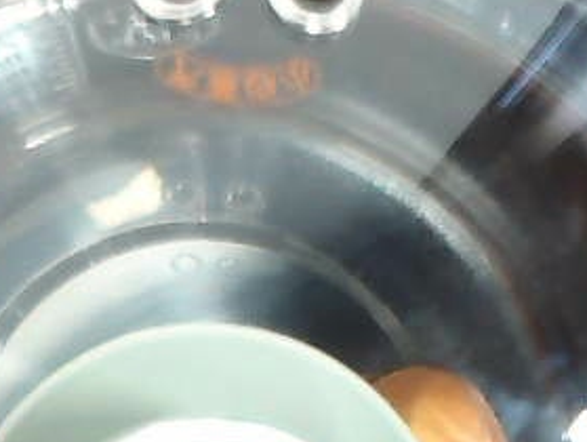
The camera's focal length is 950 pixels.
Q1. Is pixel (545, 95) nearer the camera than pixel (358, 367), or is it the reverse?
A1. Pretty sure it's pixel (545, 95).

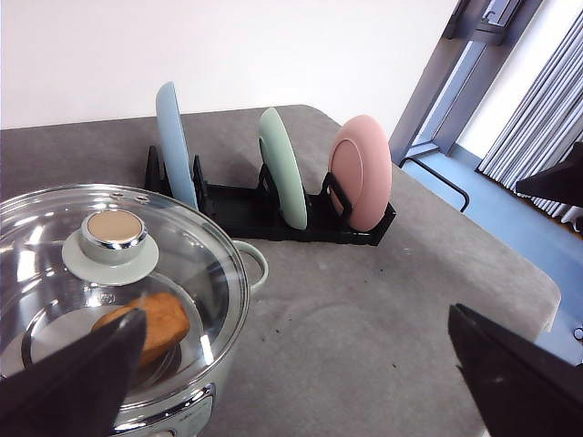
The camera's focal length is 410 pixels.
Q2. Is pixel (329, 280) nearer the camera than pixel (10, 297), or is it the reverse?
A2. Pretty sure it's pixel (10, 297).

